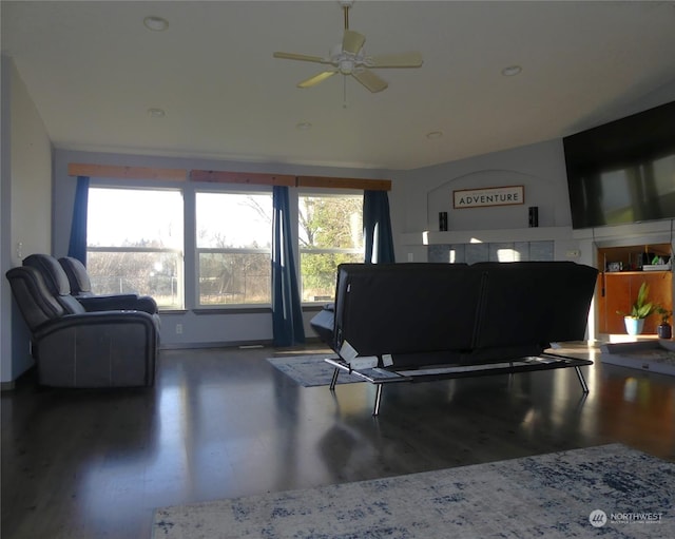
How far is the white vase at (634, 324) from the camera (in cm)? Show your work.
Edges: (624, 322), (644, 322)
Real size ~ 24.7 cm
Size in the image = 644 - 624 = 20 px
Focal length ~ 500 px
Distance = focal length * real size / size in the image = 500 * 24.7 / 20 = 617.5 cm
